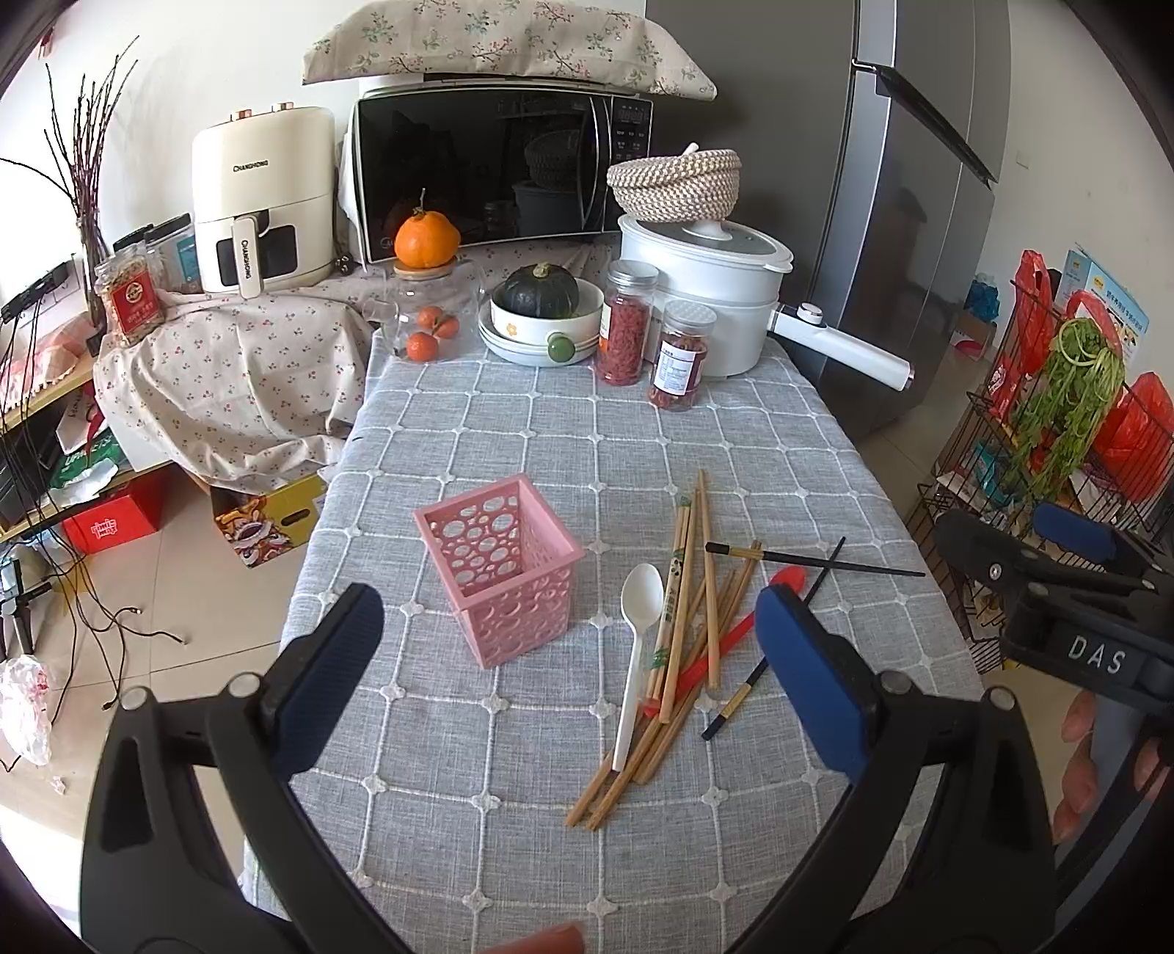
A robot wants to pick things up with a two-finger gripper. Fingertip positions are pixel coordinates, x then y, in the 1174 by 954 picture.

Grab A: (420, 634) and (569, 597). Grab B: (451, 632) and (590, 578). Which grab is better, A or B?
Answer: B

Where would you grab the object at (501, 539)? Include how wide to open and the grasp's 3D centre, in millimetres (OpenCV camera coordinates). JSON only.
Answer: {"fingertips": [[440, 610], [586, 575]], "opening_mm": 90, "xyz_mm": [-31, 77, 258]}

